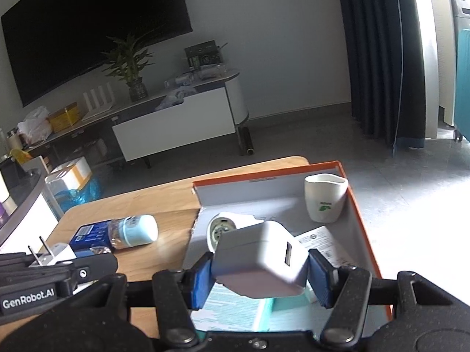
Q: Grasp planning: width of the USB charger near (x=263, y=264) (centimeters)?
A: 4.3 cm.
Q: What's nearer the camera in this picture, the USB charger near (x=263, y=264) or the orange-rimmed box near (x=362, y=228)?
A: The USB charger.
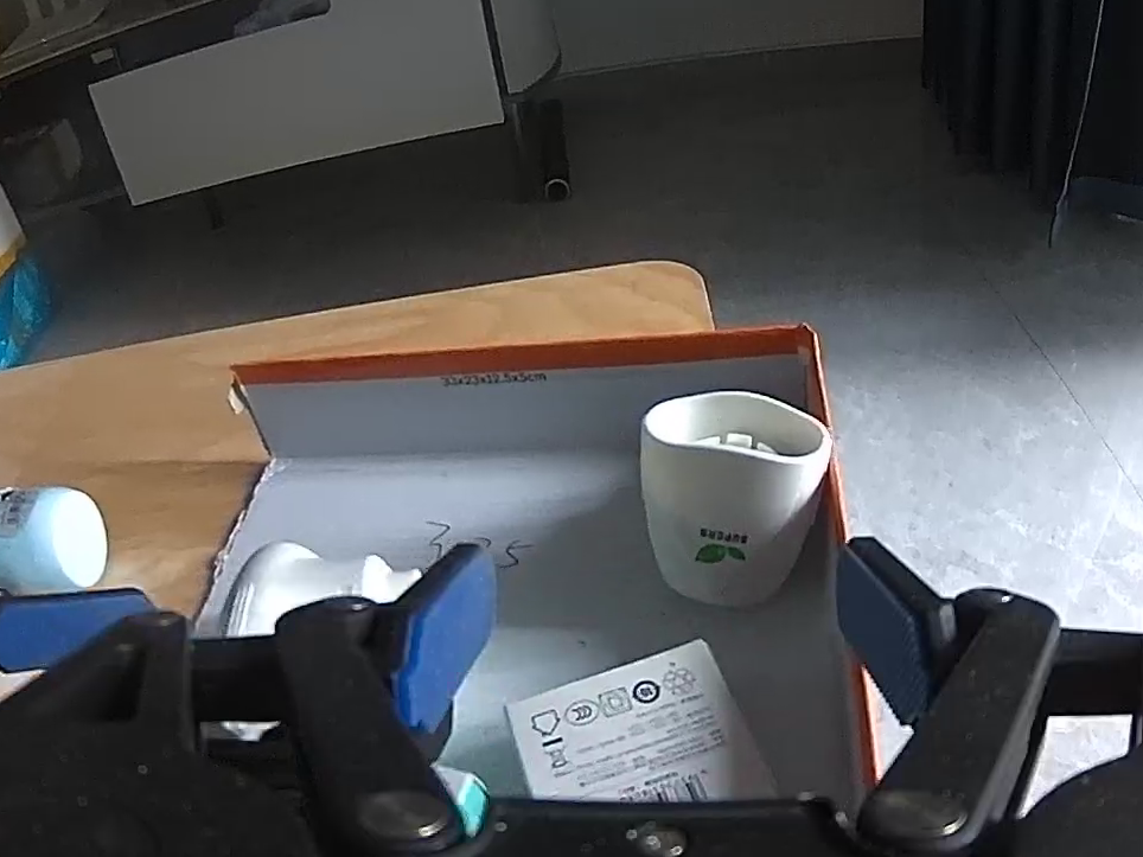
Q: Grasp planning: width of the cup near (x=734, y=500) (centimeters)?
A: 4.9 cm.
